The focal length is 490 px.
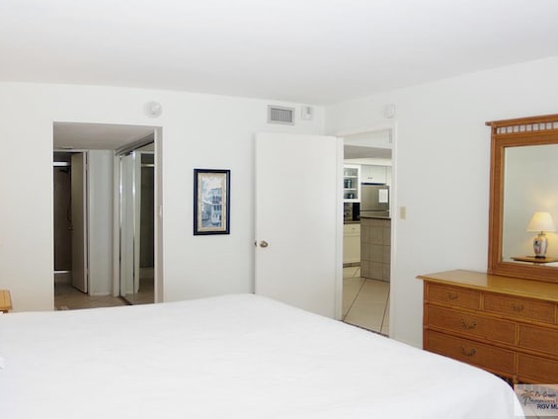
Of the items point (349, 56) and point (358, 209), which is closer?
point (349, 56)

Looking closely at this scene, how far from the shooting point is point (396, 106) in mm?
4536

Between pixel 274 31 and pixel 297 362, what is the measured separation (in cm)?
190

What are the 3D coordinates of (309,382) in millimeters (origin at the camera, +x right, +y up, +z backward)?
(111, -630, -1800)

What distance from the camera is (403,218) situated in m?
4.48

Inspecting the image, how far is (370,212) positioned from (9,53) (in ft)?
26.2

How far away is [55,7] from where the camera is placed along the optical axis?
2.55 meters

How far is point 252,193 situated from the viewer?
5106 millimetres

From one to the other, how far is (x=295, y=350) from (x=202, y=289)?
2.81 meters

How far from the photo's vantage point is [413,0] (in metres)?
2.46

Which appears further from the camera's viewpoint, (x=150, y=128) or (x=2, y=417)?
(x=150, y=128)

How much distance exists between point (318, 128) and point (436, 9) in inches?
114

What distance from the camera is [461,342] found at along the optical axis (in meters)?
3.47

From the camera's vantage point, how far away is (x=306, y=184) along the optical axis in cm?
513

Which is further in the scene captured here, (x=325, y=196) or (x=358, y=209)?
(x=358, y=209)

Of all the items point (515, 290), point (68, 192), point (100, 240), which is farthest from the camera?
point (68, 192)

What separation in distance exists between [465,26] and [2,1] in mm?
2482

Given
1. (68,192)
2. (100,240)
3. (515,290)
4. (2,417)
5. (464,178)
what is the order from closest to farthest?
1. (2,417)
2. (515,290)
3. (464,178)
4. (100,240)
5. (68,192)

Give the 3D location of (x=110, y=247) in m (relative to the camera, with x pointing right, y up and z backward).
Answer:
(-2.29, -0.52, -6.67)

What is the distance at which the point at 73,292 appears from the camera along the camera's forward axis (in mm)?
6809

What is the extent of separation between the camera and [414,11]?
2607 mm

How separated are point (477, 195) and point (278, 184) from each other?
192 cm

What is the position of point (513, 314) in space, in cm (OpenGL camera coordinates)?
(149, -67, -317)
